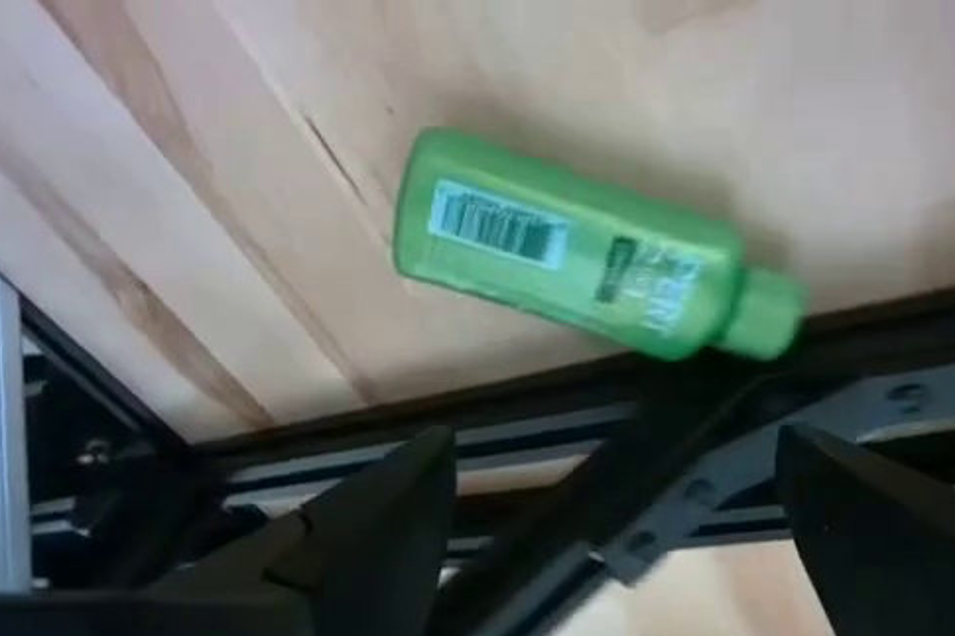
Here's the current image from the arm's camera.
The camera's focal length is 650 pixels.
9 centimetres: is the green tube at pixel 583,247 wider than that?
nope
Say how far the green tube at pixel 583,247 is from the bench at pixel 889,119. [cm] Roughly is fine. Write numbers in words.
seven centimetres
Give the true size of the green tube at pixel 583,247 along its longest axis. [cm] Roughly is fine. Write numbers in words.
ten centimetres
